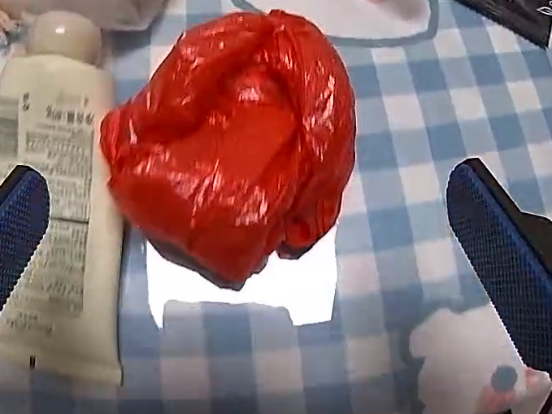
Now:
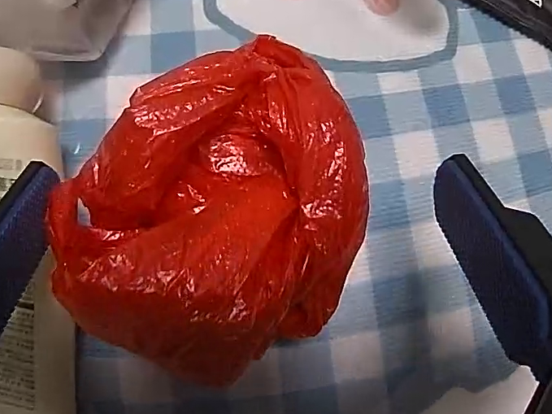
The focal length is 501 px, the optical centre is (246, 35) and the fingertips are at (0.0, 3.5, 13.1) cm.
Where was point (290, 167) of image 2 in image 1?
[295, 94]
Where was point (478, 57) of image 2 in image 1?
[455, 38]
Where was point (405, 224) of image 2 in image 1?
[394, 167]
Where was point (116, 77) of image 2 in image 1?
[158, 47]
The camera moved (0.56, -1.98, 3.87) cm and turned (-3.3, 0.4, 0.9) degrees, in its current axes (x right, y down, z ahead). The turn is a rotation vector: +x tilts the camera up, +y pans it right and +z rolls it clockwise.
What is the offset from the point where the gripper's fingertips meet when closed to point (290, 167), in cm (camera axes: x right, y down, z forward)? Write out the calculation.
In image 1: (295, 94)
Lens distortion: small
With the camera's turn undone = (295, 94) rotated by (3.3, -0.4, -0.9) degrees = (292, 64)
Shift in y = 64 - 167 = -103 px
Pixels from centre = 64 - 35 = 29 px
Depth = (focal length · move down - pixels from centre · move ahead) / shift = (501 · (-1.98) - 29 · 3.87) / (-103) = (-991.98 - 112.23) / (-103) = -1104.21 / (-103) = 10.7 cm
Right of the camera = (x - centre x) · depth / focal length = (290 - 246) · 10.7 / 501 = 0.9 cm
Down from the camera = (y - centre y) · depth / focal length = (167 - 35) · 10.7 / 501 = 2.8 cm
From the fingertips = (right, down, depth) - fingertips = (0.9, 2.8, 10.7) - (0.0, 3.5, 13.1) = (0.9, -0.7, -2.4) cm
Between the fingers? maybe
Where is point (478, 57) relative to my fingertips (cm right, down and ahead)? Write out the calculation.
In image 1: (455, 38)
Lens distortion: significant, but it mostly cancels in the depth
With the camera's turn undone = (455, 38) rotated by (3.3, -0.4, -0.9) degrees = (451, 6)
Shift in y = 6 - 57 = -51 px
Pixels from centre = 6 - 35 = -29 px
Depth = (focal length · move down - pixels from centre · move ahead) / shift = (501 · (-1.98) - (-29) · 3.87) / (-51) = (-991.98 - (-112.23)) / (-51) = -879.75 / (-51) = 17.2 cm
Right of the camera ≈ 8.6 cm
Down from the camera ≈ 0.8 cm
From the fingertips = (right, down, depth) - fingertips = (8.6, 0.8, 17.2) - (0.0, 3.5, 13.1) = (8.6, -2.7, 4.1) cm
Between the fingers? no
